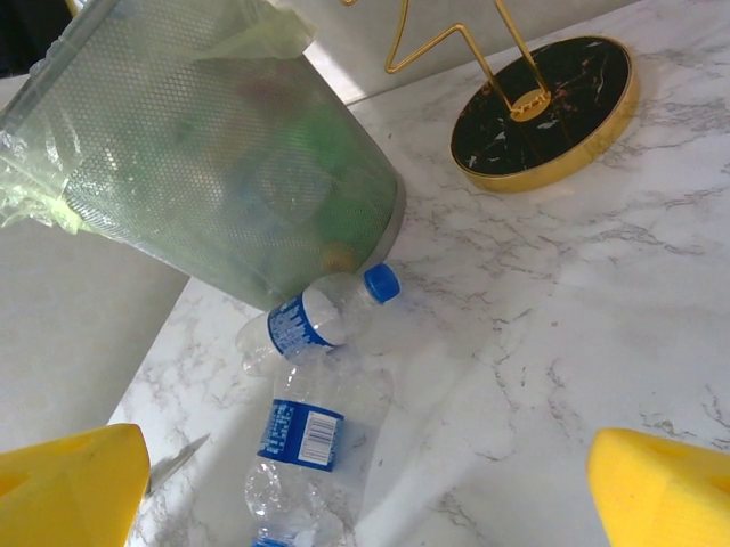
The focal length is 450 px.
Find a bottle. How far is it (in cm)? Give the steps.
Location: (333, 312)
Opposite edges: (243, 355), (396, 278)
Apparent span = sqrt((396 - 243)^2 + (355 - 278)^2) = 171 px
Physical span: about 15.2 cm
Depth = focal length * physical span / apparent span = 450 * 15.2 / 171 = 40.0 cm
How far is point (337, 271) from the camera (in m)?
0.41
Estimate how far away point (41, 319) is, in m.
0.63
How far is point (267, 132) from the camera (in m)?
0.33
